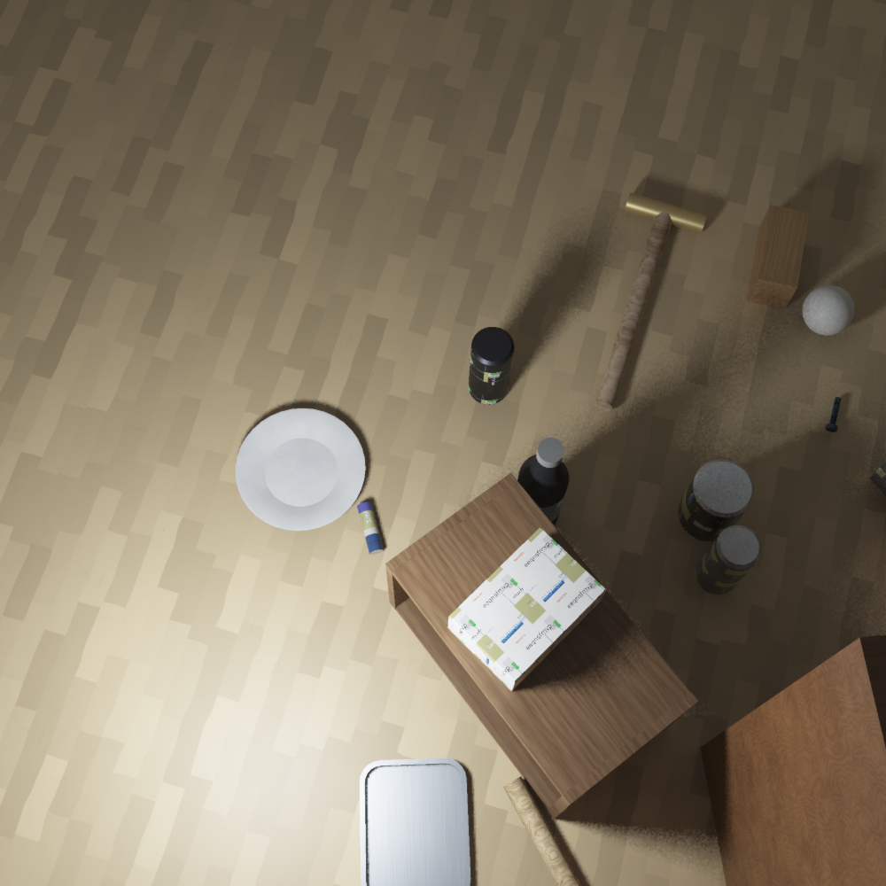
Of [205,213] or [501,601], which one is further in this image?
[205,213]

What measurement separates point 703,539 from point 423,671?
1.279 feet

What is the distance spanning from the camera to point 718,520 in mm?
1581

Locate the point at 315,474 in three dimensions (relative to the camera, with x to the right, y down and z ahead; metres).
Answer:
(-0.164, 0.040, 1.689)

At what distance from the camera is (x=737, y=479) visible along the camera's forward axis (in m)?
1.581

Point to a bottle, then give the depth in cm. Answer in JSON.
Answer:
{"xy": [546, 477], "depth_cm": 150.3}

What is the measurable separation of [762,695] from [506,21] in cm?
103.7

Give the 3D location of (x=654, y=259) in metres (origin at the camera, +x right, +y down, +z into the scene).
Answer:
(0.287, -0.250, 1.782)

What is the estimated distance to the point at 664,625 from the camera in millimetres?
1629

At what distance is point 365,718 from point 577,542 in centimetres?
34.4

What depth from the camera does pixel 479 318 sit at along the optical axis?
1774mm

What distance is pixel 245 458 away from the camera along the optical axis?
1.684m

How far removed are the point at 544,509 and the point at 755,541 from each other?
0.815ft

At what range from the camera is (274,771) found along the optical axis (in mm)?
1561

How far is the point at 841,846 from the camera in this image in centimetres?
109.4

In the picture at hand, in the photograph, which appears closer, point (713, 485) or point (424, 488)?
point (713, 485)

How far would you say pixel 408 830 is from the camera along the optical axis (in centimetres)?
153.6

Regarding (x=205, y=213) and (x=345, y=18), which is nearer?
(x=205, y=213)
